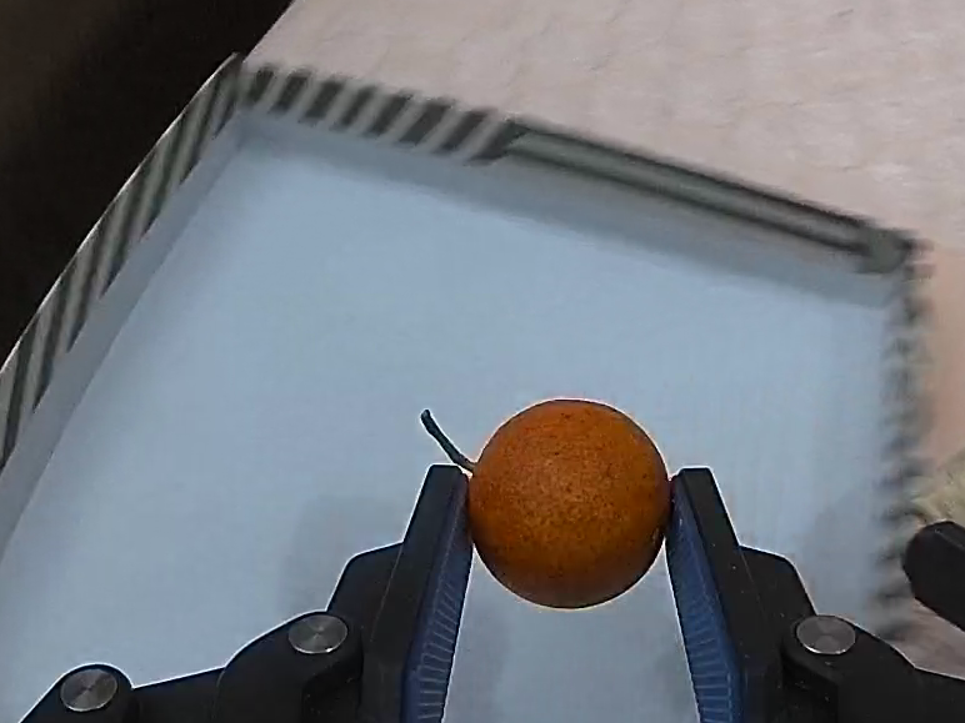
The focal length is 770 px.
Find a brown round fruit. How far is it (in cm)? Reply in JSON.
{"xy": [571, 495], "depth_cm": 10.3}
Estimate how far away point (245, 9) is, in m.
0.49
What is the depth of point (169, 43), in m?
0.42
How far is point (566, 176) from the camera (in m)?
0.23
